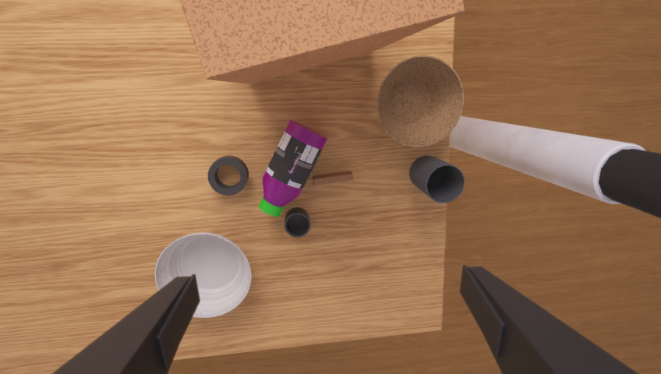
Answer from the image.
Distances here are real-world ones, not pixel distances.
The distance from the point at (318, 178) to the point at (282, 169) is 61 mm.
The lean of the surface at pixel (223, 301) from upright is 27 deg.
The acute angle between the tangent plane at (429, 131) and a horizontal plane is 63 deg.
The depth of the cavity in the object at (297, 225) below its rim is 20 mm.
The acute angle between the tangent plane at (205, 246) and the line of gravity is 90 deg.
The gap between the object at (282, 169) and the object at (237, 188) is 19 mm.
